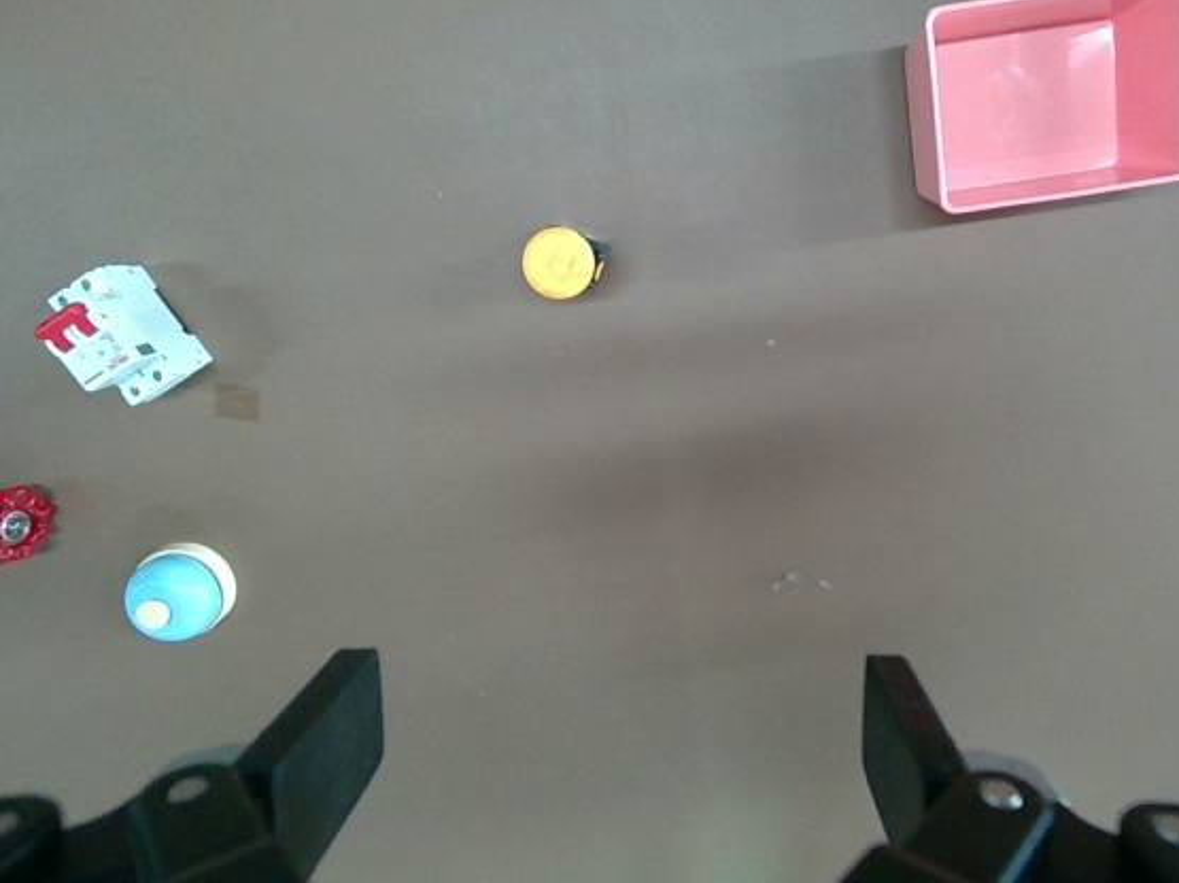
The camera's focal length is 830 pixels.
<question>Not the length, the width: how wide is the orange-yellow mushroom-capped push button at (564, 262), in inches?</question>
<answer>~1.7 inches</answer>
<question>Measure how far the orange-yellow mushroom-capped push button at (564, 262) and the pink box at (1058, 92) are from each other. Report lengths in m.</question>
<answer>~0.323 metres</answer>
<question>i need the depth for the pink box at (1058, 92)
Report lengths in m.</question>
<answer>~0.505 metres</answer>
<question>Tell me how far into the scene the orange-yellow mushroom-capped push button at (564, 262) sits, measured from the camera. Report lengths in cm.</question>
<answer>~44.7 centimetres</answer>
